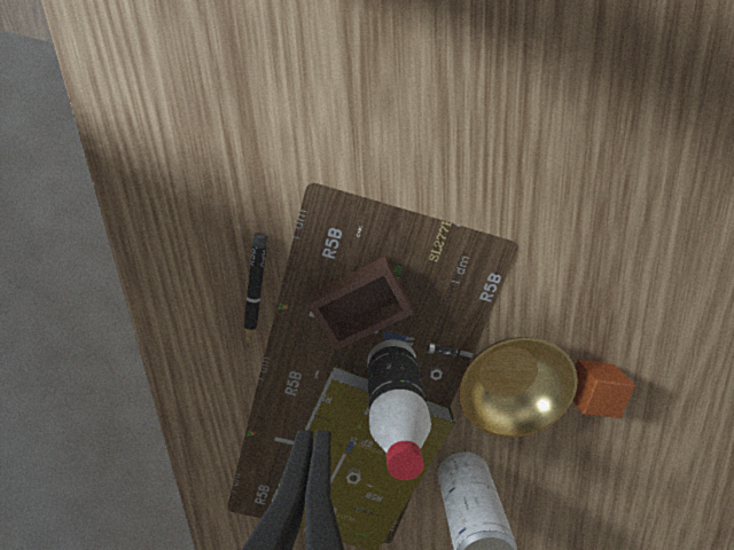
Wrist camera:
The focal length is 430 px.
Find the distance between the bolt at (440, 350) and the marker at (255, 284).
A. 337 mm
B. 222 mm
B
Answer this for the image: the bottle at (398, 407) closer to the camera than the nut at (354, 473)?
A. No
B. Yes
B
Compute the depth of the bolt at (440, 350) in camera coordinates.
A. 318 mm
B. 496 mm
C. 775 mm
D. 203 mm
B
Which sits in front relative to the camera, the book at (357, 449) or pixel (319, 116)?
A. pixel (319, 116)
B. the book at (357, 449)
A
What is the distance between the camera and the marker at (255, 284)?
A. 461 mm
B. 225 mm
A
Between pixel (319, 116) and the tray at (360, 304), how far is it?
A. 126 mm
B. 201 mm
B
How much is the distance from the nut at (354, 473) to the book at (357, 449)?
A. 15 mm
B. 30 mm
B
Is the tray at (360, 304) less than 300 mm away from where the picture was taken?
A. No
B. Yes
A
